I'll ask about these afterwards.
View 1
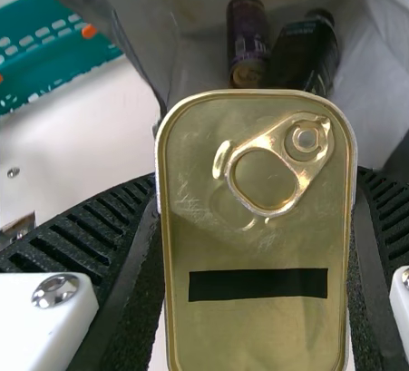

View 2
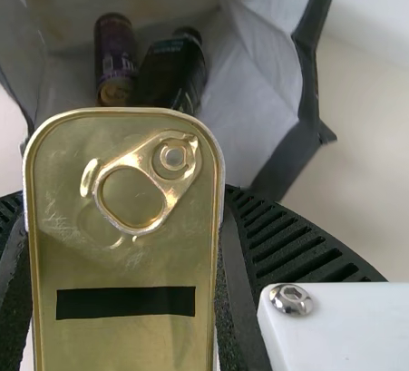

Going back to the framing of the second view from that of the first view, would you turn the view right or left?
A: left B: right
B
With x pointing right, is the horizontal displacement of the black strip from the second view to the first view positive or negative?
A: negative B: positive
B
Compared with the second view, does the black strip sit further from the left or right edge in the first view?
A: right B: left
B
